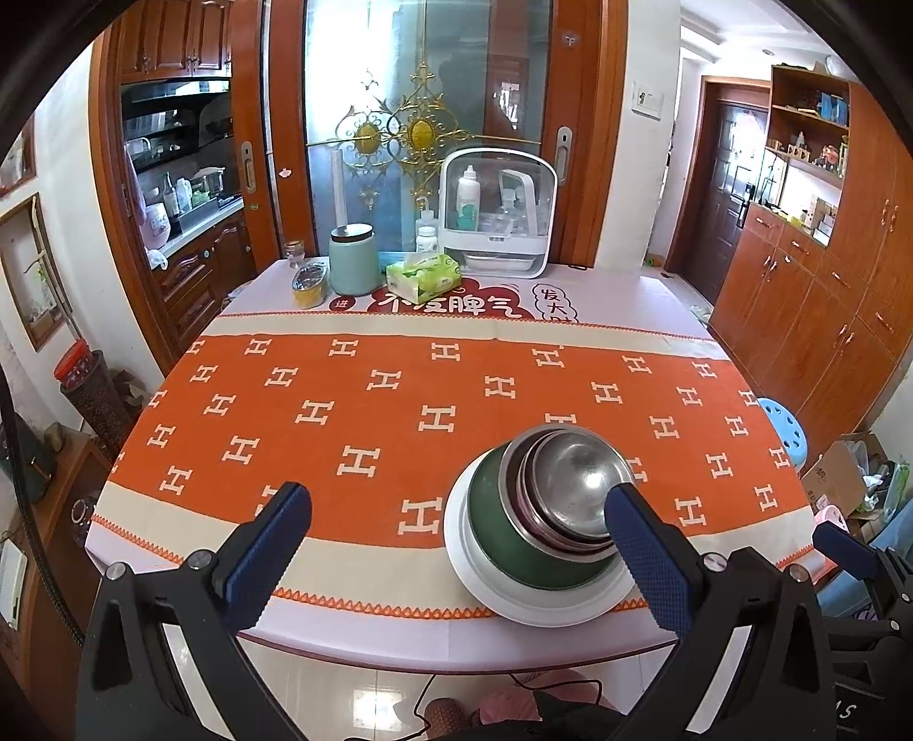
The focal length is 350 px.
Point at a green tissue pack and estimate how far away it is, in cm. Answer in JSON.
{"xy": [424, 276], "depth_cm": 66.8}
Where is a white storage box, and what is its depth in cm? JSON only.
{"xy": [497, 211], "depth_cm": 72.1}
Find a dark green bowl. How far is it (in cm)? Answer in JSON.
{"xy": [503, 530], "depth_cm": 29.0}
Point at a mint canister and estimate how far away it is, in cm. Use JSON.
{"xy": [352, 257], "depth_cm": 65.3}
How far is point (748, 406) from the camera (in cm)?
50.4
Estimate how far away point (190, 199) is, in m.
1.207
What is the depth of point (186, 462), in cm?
38.2
